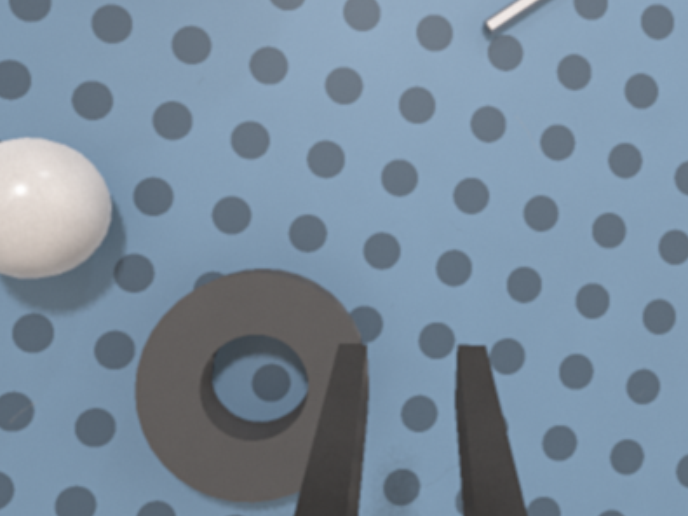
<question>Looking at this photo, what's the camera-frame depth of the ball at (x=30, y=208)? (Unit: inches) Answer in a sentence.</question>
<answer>The z-distance from the camera to the ball at (x=30, y=208) is 7 inches.</answer>
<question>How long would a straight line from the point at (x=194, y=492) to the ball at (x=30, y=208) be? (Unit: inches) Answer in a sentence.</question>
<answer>The distance of the point at (x=194, y=492) from the ball at (x=30, y=208) is about 4 inches.</answer>
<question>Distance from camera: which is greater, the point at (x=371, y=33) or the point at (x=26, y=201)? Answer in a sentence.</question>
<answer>Of the pair the point at (x=371, y=33) and the point at (x=26, y=201), the one farther out is the point at (x=371, y=33).</answer>
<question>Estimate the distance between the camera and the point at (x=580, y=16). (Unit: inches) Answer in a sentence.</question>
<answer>The point at (x=580, y=16) appears at a camera distance of 8 inches.</answer>
